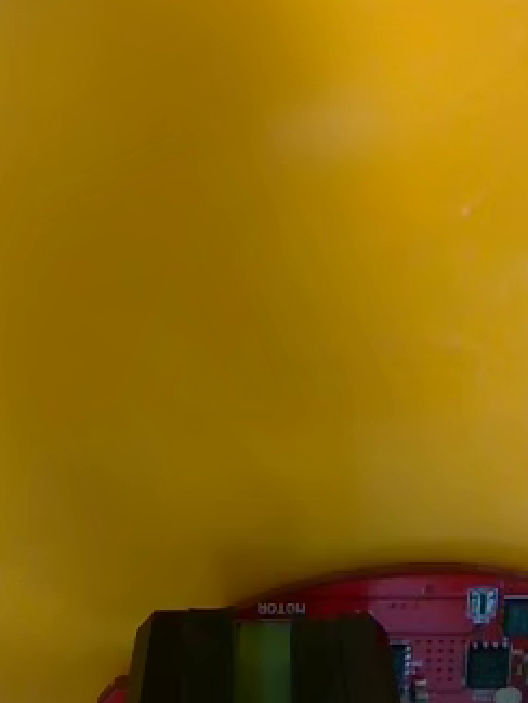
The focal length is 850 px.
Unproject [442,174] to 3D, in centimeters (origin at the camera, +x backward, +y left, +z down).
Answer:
(-8.2, -1.8, -1.8)

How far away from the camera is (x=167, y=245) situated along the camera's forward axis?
86 millimetres

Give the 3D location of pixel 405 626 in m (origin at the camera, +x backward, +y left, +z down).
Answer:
(-0.112, -0.018, 0.034)

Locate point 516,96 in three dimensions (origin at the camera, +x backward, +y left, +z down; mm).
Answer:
(-78, -24, -24)

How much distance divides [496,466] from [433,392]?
1.4 cm

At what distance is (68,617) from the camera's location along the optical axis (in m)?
0.113

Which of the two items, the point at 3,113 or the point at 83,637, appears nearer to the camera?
the point at 3,113

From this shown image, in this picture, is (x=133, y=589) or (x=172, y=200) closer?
(x=172, y=200)

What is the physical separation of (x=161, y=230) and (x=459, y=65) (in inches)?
1.30

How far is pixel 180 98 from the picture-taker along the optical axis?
0.255 ft

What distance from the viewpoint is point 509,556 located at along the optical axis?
0.110 metres

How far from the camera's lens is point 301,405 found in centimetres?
9.7

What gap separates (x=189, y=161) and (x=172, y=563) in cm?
5.2

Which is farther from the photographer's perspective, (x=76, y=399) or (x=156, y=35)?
(x=76, y=399)

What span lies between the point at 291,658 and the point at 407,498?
0.073 feet

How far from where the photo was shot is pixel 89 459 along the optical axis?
10.0cm

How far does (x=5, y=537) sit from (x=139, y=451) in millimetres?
21

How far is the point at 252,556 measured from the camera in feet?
0.356

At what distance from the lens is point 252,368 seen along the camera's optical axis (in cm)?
9.4

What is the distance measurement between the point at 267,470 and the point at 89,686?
0.142 feet

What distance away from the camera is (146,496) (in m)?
0.103
